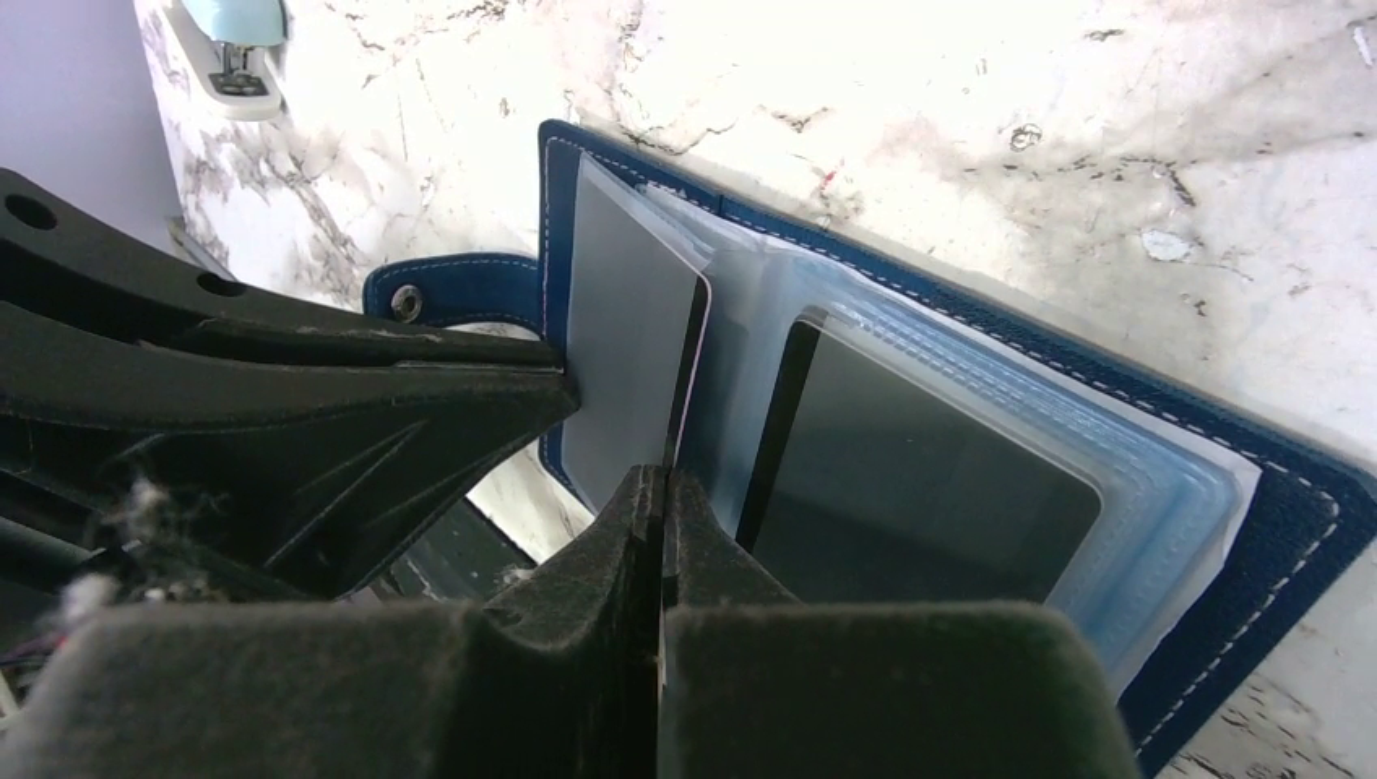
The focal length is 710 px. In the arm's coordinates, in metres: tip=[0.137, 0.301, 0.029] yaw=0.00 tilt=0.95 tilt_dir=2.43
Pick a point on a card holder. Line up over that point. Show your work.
Card holder: pixel (1307, 528)
Spot straight below the gripper: (698, 471)
Gap right in the image ≈ 0.099 m
Gap up in the image ≈ 0.022 m (measured in the arm's xy plane; from this camera angle, the point appears below the landing spot)
Image right, in the arm's axes = (cos(yaw), sin(yaw)) = (cos(0.00), sin(0.00)) = (1.000, 0.000)
Image up, in the arm's axes = (-sin(yaw), cos(yaw)) = (0.000, 1.000)
Move = gap right × image right + gap up × image up = 0.099 × (1.000, 0.000) + 0.022 × (0.000, 1.000) = (0.099, 0.022) m
Goal = tip + move = (0.137, 0.301) + (0.099, 0.022) = (0.236, 0.323) m
Length of the move = √(0.099² + 0.022²) = 0.101 m
Lined up before moving (within 0.02 m)? 0.101 ≥ 0.02, so no
